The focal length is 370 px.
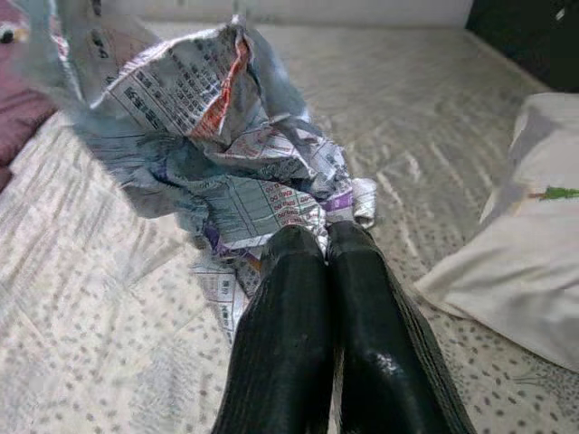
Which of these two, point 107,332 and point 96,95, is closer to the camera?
point 96,95

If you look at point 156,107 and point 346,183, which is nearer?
point 156,107

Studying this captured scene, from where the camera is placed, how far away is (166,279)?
1.644 feet

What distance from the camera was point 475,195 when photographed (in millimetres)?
668

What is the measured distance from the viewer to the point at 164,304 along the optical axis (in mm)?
474

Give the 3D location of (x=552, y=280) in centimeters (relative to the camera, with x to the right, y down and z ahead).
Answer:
(28.7, 7.3, 40.1)

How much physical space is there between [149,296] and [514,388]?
0.45 m

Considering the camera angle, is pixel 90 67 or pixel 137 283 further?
pixel 137 283

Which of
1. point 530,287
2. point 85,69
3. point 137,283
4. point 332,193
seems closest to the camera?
point 85,69

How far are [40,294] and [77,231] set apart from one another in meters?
0.11

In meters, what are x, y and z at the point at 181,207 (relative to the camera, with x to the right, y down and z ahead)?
(-0.036, -0.002, 0.122)

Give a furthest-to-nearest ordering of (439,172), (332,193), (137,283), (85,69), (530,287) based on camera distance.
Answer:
(439,172)
(137,283)
(530,287)
(332,193)
(85,69)

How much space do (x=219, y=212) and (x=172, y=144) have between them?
0.086 feet

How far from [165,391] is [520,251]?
1.408 ft

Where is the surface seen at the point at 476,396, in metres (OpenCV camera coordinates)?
(0.207, 0.202, 0.406)

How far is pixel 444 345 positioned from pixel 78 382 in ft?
1.39

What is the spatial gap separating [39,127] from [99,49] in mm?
830

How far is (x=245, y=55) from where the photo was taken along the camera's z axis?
116 mm

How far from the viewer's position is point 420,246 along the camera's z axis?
0.56 m

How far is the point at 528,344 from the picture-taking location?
16.95 inches

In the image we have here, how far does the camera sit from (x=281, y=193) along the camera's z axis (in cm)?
11.7

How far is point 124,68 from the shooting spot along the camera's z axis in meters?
0.10

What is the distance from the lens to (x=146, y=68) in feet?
0.32
